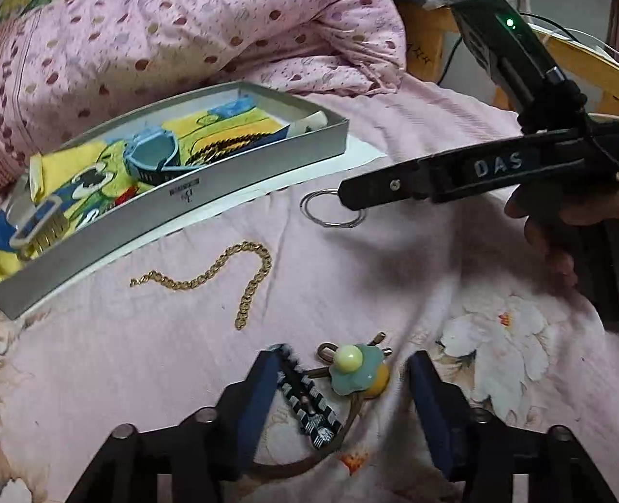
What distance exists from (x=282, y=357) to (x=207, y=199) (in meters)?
0.144

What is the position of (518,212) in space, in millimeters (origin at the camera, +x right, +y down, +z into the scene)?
(125, -28, 148)

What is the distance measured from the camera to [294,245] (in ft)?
0.616

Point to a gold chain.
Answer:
(254, 284)

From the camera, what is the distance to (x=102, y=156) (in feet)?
1.001

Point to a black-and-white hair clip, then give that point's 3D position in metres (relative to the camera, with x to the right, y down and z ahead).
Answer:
(307, 396), at (-0.002, 0.059, 0.112)

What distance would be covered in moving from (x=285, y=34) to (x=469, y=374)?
0.542m

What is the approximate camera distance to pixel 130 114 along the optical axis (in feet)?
1.078

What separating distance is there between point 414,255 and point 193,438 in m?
0.159

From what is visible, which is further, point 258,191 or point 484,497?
point 258,191

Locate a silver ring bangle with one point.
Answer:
(323,206)

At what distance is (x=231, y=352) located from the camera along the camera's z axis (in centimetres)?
13.3

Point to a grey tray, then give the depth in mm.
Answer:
(184,206), 210 mm

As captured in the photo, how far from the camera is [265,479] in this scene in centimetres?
8.8

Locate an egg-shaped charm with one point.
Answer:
(355,371)

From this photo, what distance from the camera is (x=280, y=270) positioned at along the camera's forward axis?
0.172 metres

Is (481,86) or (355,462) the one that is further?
(481,86)

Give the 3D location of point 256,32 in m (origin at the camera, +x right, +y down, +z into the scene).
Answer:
(-0.087, -0.325, 0.347)

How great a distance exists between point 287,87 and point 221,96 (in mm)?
107

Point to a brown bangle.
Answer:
[289, 468]

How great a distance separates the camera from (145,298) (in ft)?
0.513

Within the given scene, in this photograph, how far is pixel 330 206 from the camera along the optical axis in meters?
0.219

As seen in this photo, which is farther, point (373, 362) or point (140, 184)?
point (140, 184)
